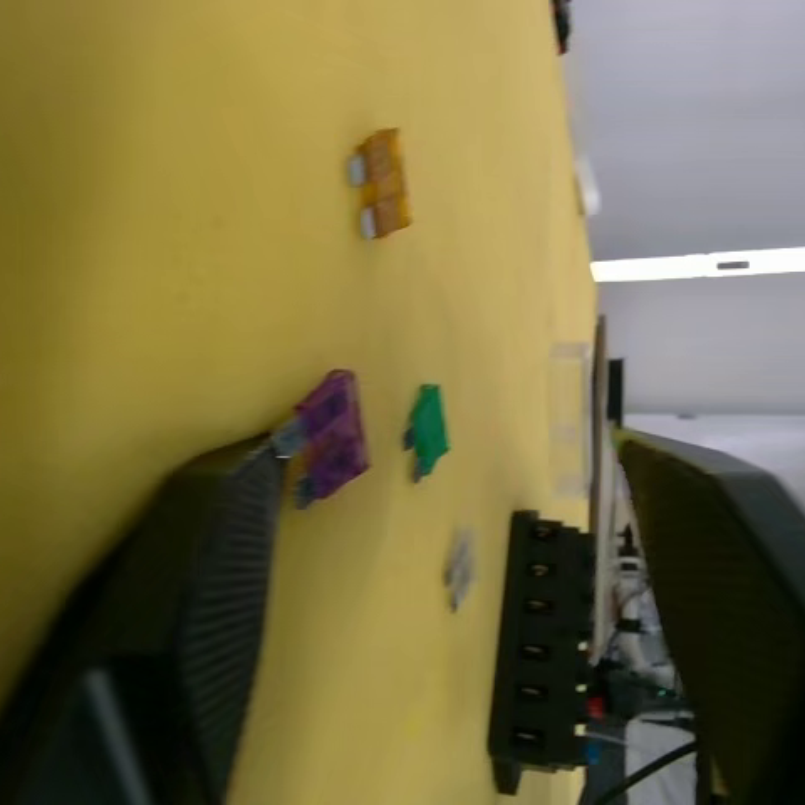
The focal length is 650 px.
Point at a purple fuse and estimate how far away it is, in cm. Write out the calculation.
Pixel: (329, 415)
Opposite edges: (332, 373), (332, 493)
Size in the image = 493 - 373 = 120 px
Actual size ~ 2.0 cm
Distance = focal length * actual size / size in the image = 650 * 2.0 / 120 = 10.8 cm
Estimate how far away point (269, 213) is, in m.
0.094
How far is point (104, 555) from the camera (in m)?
0.065
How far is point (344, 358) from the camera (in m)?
0.117
